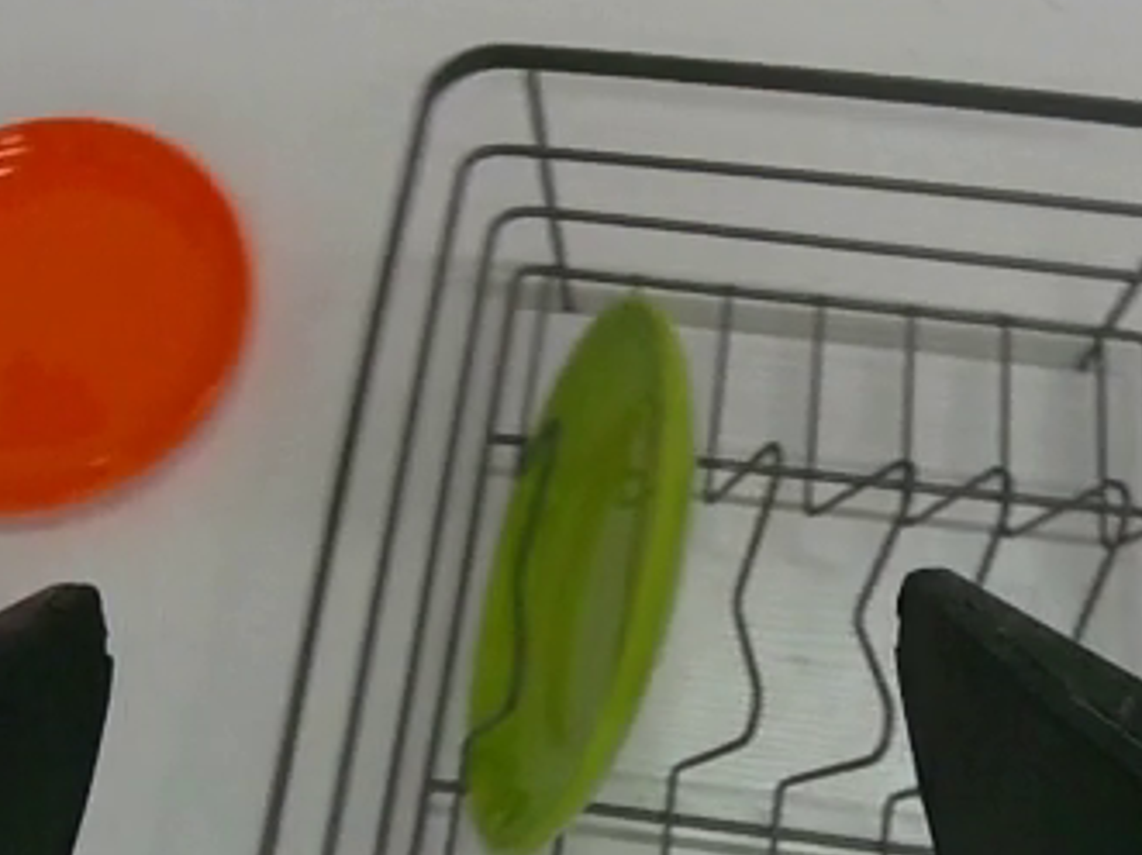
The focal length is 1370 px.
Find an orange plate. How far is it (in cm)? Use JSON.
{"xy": [39, 301], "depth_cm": 48.0}
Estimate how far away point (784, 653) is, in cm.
42.4
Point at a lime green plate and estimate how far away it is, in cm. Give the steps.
Position in the image: (584, 577)
Edges: (520, 853), (646, 306)
Size in pixels = √((646 − 520)² + (853 − 306)²) = 561 px
True size ≈ 13.7 cm
Distance from the camera = focal length × true size ÷ size in pixels = 1370 × 13.7 ÷ 561 = 33.5 cm
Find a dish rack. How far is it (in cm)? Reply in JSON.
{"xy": [1036, 343], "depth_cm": 46.1}
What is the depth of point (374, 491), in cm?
45.1
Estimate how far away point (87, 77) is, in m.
0.52
